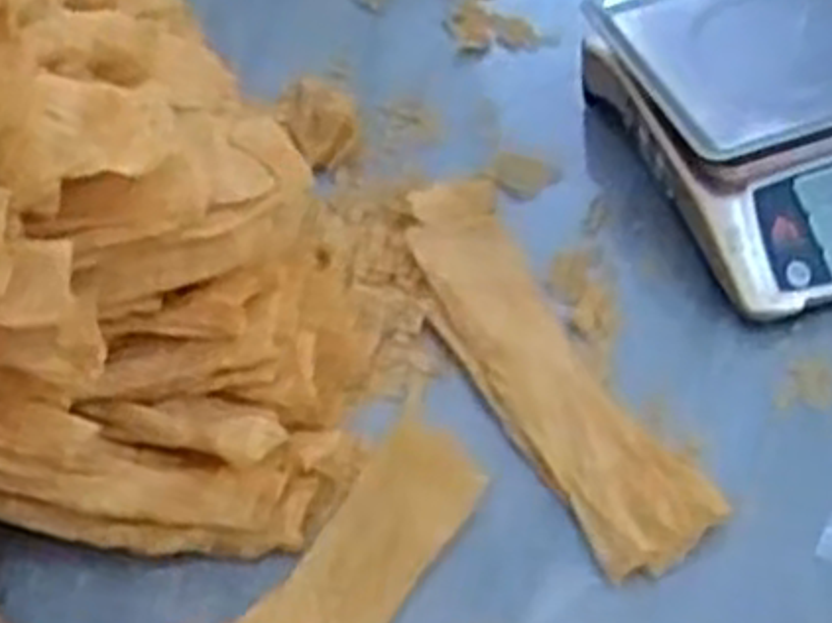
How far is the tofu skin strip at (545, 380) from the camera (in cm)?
104.1
